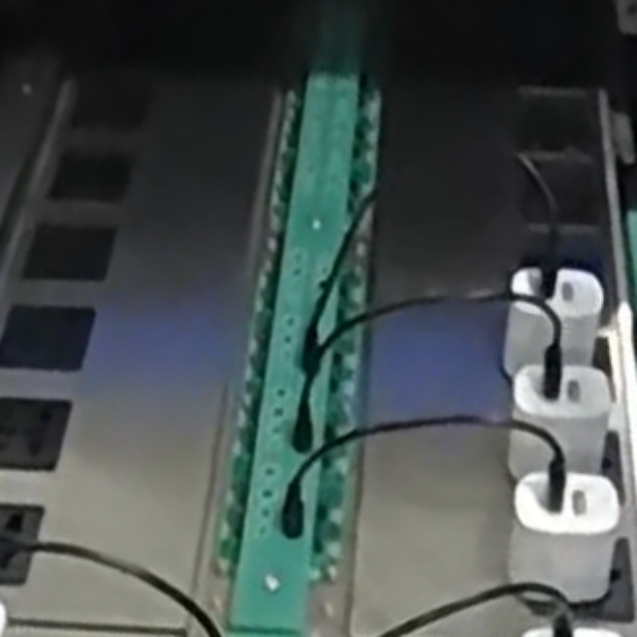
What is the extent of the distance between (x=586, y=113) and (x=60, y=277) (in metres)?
0.315

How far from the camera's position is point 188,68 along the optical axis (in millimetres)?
883

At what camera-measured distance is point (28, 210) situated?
793 millimetres

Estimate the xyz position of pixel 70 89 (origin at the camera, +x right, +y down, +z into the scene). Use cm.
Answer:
(-13.8, -12.7, 85.4)

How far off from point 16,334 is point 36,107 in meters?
0.155

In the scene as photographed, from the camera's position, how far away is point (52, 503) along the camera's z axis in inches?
26.77

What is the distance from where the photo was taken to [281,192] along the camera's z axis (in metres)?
0.835

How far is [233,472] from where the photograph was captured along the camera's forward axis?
27.90 inches

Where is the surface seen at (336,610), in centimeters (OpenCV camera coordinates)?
(0.8, 12.0, 65.2)

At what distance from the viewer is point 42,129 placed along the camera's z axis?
832 mm

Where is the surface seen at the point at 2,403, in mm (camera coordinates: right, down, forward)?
(-143, 38, 710)

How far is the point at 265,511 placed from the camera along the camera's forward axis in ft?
2.212

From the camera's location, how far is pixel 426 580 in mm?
646

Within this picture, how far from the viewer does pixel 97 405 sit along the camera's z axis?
2.351 ft
